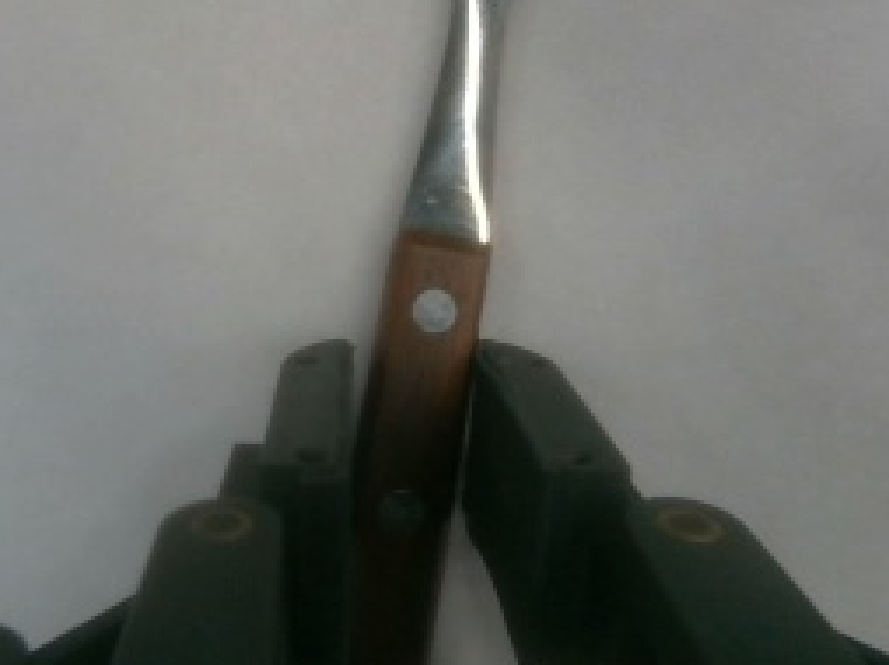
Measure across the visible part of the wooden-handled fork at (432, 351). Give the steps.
Real span ≈ 1.1 cm
Edges: (376, 342), (469, 358)
Span in the image = √((469 - 376)² + (358 - 342)²) = 94 px
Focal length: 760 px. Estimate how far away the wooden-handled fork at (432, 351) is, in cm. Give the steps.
Distance from the camera = focal length · real span / span in the image = 760 · 1.1 / 94 = 8.9 cm
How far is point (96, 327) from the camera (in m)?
0.112
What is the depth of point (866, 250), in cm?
11.0
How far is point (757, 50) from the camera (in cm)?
11.0
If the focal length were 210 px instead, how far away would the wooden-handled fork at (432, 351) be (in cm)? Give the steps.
Distance from the camera = focal length · real span / span in the image = 210 · 1.1 / 94 = 2.5 cm
